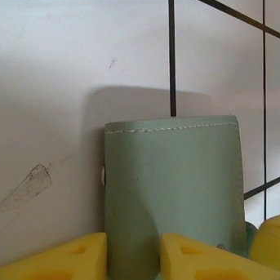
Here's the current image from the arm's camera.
Prompt: Checking alignment with the card holder at (171, 177): does the arm go left or right?
Response: right

Prompt: In the wrist camera's image, what's the vertical gap between the card holder at (171, 177) and the gripper's pointing direction (cm)?
Response: 1.3 up

Prompt: Along the approach axis only, how far from the fingertips to the card holder at (171, 177) (cm)?
Response: 1.7

